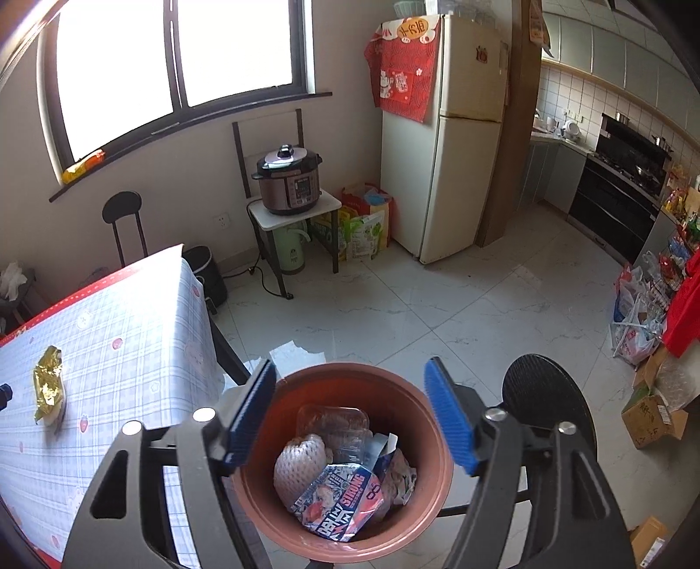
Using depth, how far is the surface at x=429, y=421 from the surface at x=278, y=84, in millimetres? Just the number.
1624

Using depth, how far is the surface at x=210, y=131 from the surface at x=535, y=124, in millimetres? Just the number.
2879

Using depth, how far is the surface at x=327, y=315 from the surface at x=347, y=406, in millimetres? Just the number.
940

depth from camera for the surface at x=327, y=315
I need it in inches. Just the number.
51.0

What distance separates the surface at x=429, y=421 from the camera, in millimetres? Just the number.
289

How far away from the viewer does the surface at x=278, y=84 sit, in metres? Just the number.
1.131

